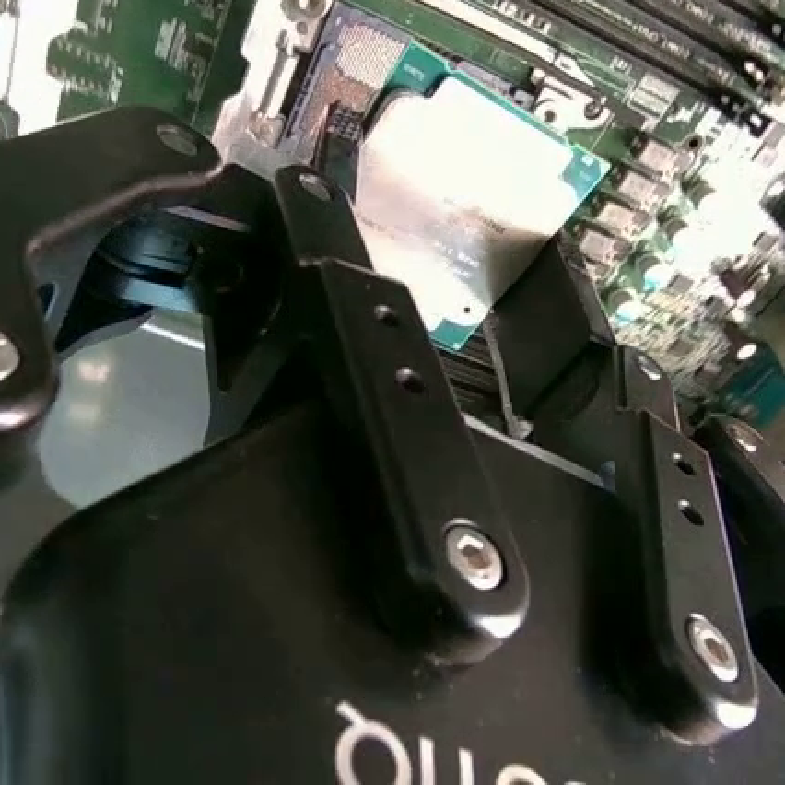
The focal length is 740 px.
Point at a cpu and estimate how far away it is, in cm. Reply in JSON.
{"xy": [461, 196], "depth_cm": 15.0}
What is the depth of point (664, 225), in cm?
22.7
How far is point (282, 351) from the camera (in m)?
0.098
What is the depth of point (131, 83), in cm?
20.2
